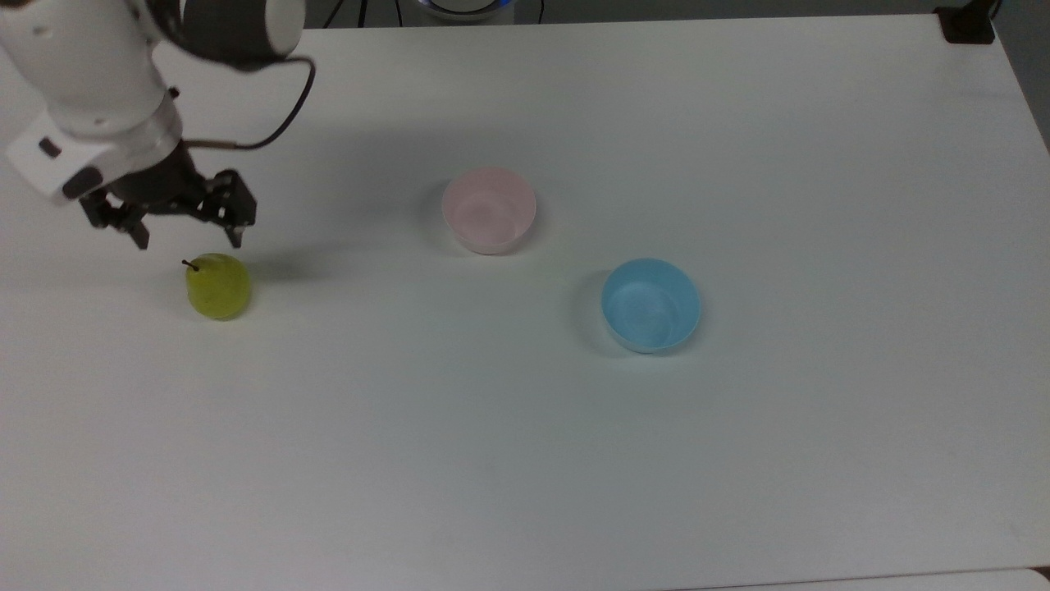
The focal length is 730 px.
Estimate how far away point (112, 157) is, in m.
0.564
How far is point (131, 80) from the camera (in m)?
0.531
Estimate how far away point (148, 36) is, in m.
0.572
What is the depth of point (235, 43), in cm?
53.1
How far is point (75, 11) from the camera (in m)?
0.466
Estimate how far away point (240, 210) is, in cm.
70.0
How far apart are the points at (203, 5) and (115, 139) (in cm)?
12.7
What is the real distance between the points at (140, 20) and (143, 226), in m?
0.267
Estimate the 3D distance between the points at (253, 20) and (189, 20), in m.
0.048
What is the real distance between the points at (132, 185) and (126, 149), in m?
0.055
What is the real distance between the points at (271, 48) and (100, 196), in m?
0.257
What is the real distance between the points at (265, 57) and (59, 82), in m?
0.137
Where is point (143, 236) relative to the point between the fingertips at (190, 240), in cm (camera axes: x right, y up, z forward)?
-4.1, 0.2, -1.4
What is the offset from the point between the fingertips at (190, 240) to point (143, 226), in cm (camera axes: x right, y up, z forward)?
-4.2, 1.2, -1.4
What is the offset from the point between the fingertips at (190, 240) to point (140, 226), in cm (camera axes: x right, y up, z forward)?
-4.2, 1.3, -2.0
